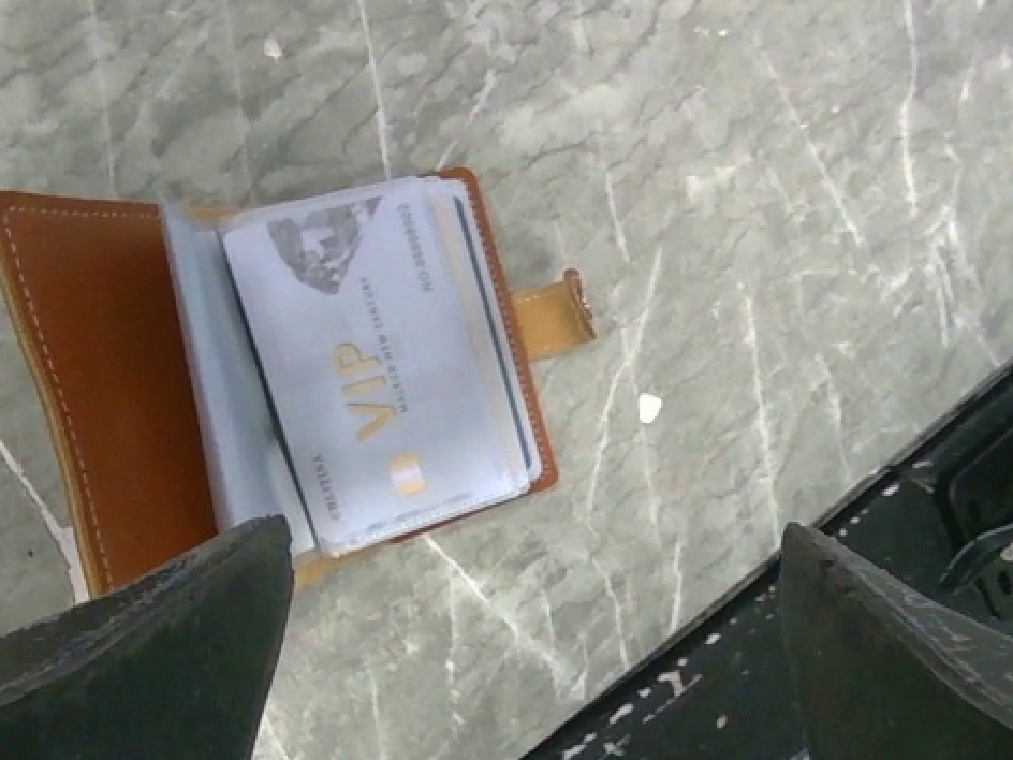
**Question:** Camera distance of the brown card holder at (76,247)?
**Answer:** Estimated at 19.4 cm.

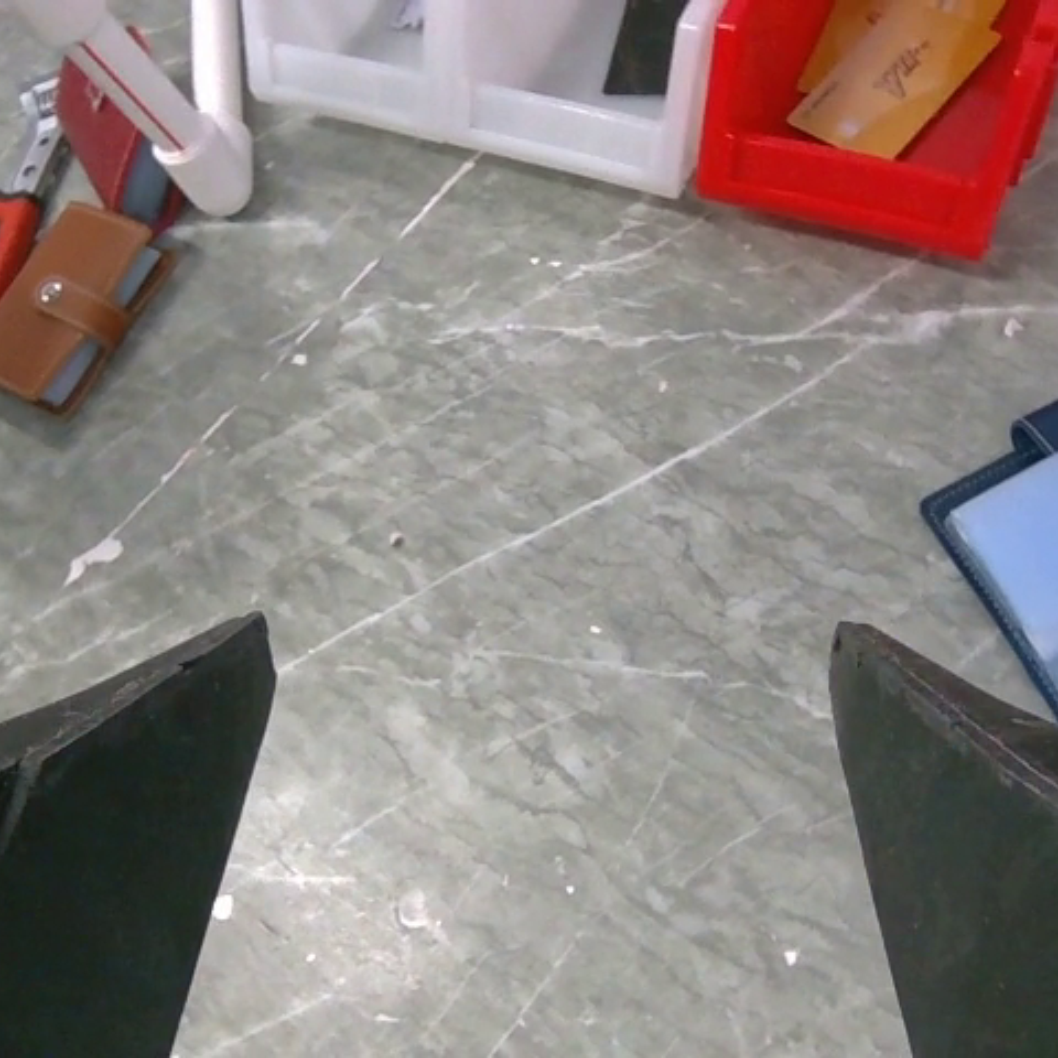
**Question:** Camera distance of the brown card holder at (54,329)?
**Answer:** Estimated at 46.7 cm.

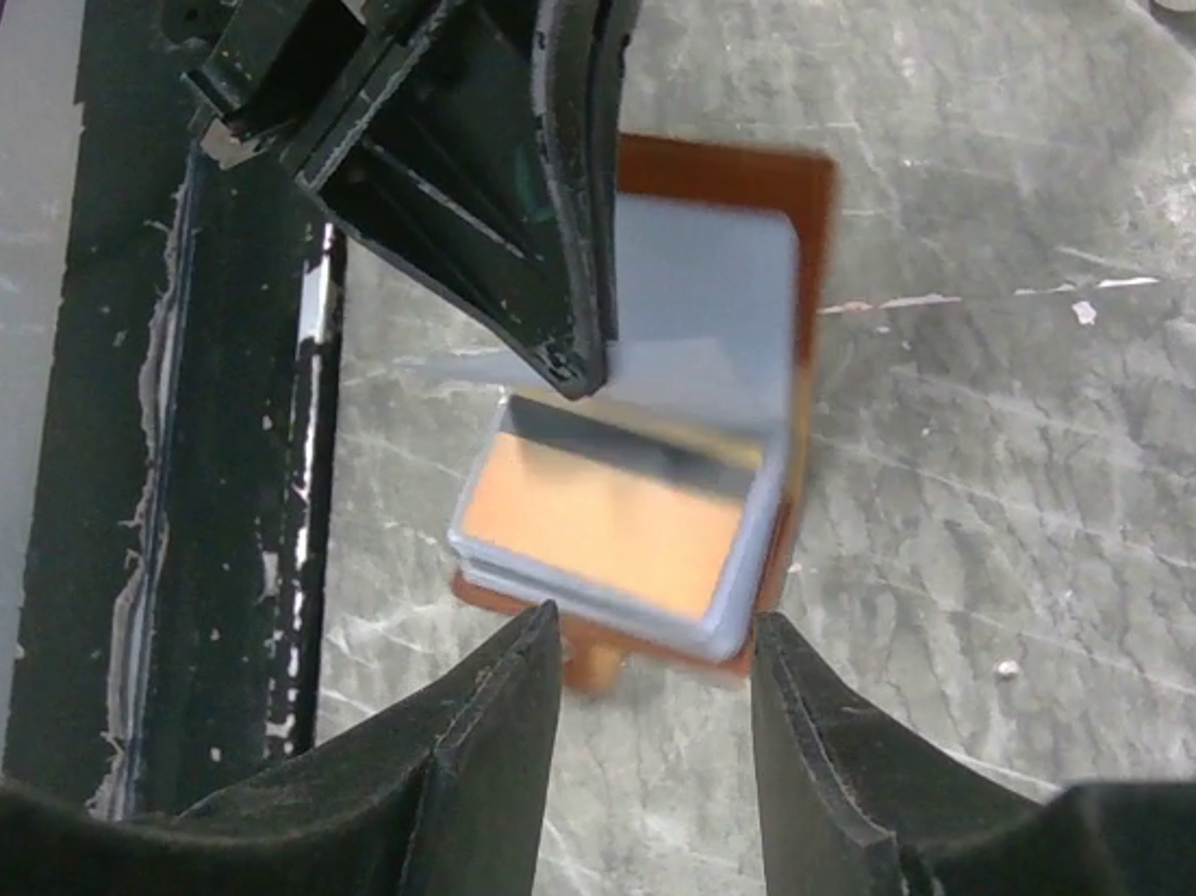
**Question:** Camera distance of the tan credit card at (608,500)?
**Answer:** Estimated at 28.6 cm.

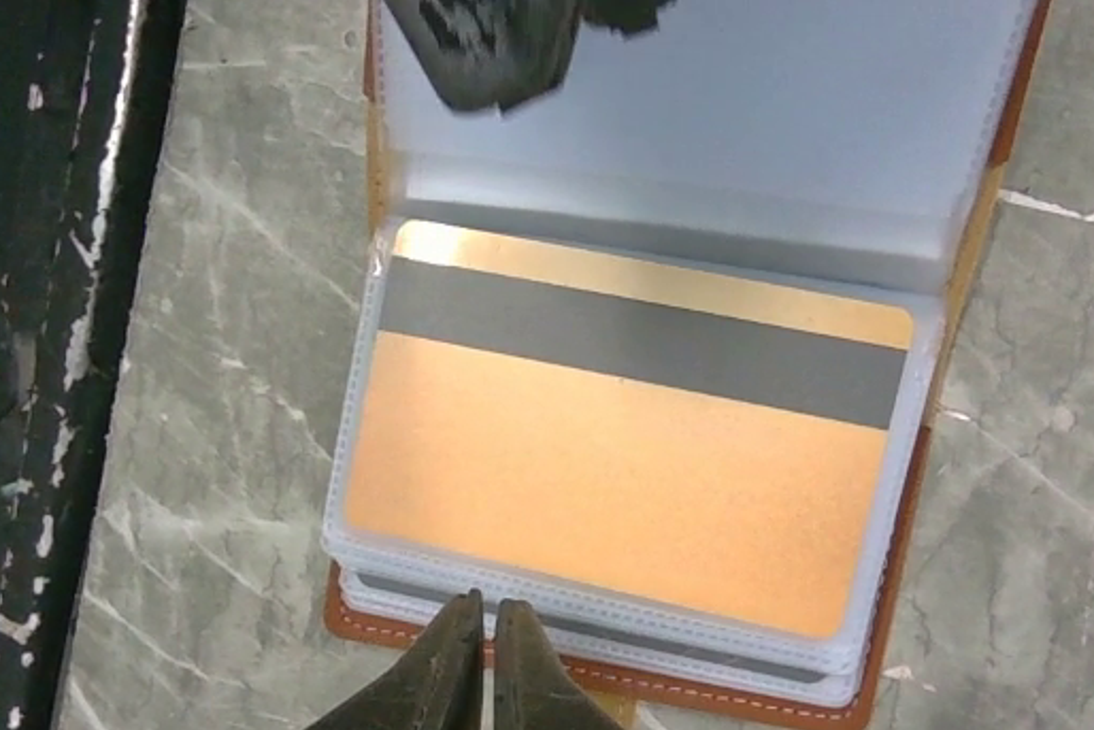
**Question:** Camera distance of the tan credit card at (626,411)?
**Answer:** Estimated at 15.2 cm.

